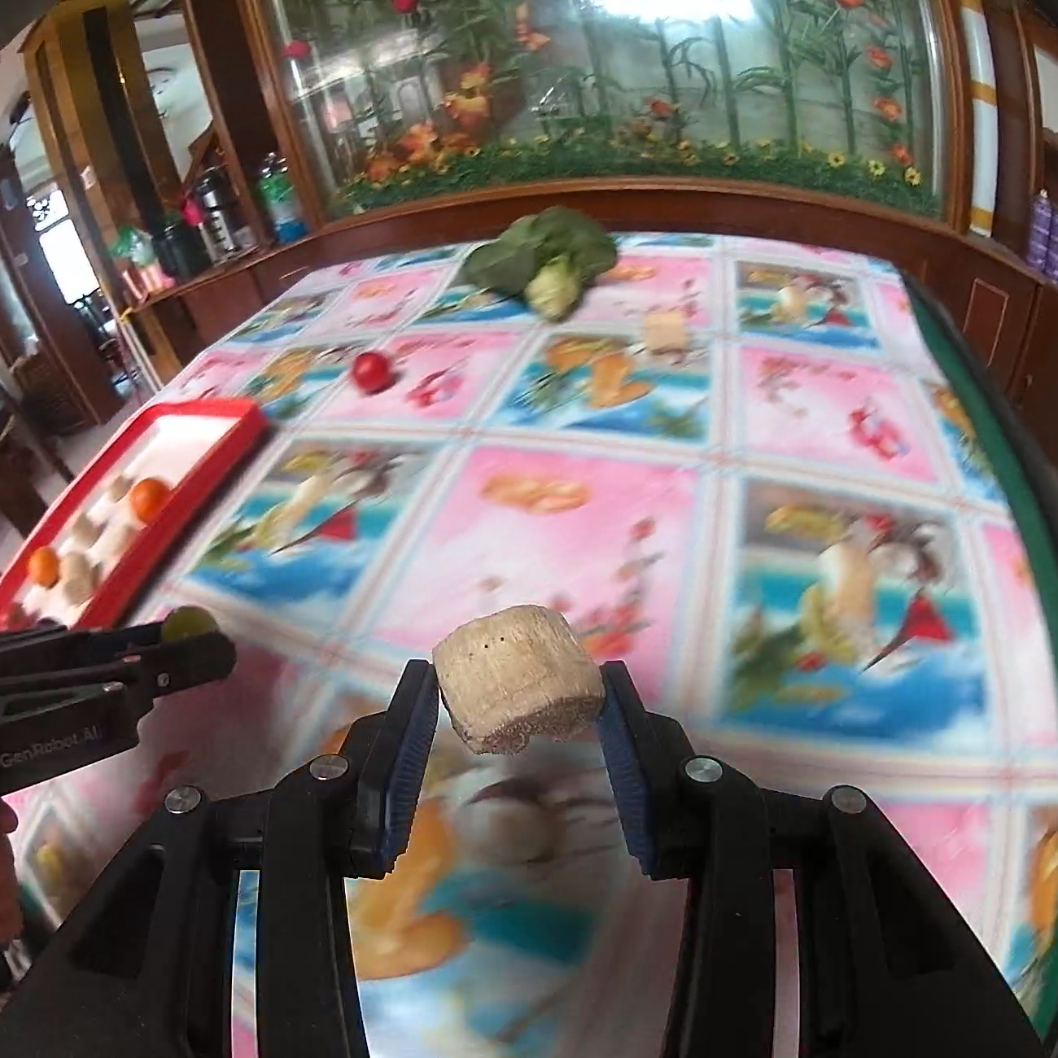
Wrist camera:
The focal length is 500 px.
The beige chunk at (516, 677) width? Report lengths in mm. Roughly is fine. Somewhere near 34 millimeters.
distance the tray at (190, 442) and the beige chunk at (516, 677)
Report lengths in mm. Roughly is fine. 394 millimeters
